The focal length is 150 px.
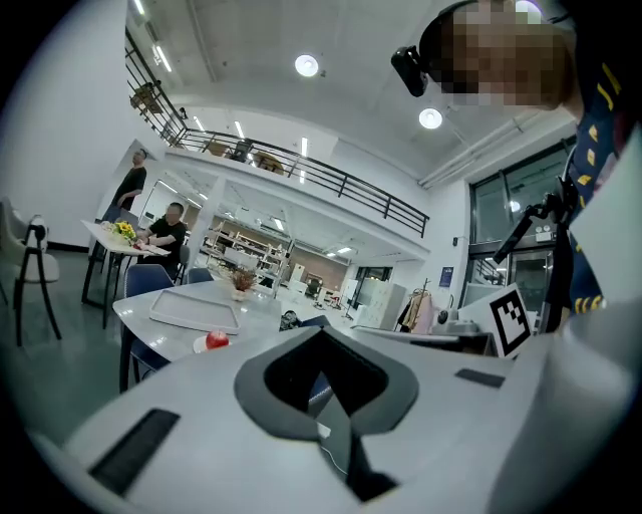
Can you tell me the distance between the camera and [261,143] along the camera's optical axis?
10.531 ft

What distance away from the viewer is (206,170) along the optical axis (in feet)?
9.257

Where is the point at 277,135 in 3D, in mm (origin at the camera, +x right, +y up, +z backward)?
(-1511, 4217, -4447)

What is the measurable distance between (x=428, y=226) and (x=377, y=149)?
2.631m

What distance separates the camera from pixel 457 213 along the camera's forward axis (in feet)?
9.265

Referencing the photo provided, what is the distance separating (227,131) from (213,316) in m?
7.401

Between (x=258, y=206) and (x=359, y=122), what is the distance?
13.293ft

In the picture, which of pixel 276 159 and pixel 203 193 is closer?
pixel 276 159

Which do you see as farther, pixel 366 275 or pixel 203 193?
pixel 366 275

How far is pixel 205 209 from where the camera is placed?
2.772m

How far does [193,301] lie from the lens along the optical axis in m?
0.637

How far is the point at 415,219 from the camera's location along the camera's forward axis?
147.16 inches

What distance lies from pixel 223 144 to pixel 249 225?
2.658m

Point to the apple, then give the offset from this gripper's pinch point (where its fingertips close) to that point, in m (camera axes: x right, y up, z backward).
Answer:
(216, 339), offset (-0.348, -0.226, -0.292)

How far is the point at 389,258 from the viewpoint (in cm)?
483.3

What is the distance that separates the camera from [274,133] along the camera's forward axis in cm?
438.5

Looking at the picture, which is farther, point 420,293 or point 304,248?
point 304,248

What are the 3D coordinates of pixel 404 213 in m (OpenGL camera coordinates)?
(2.255, 1.103, -3.689)
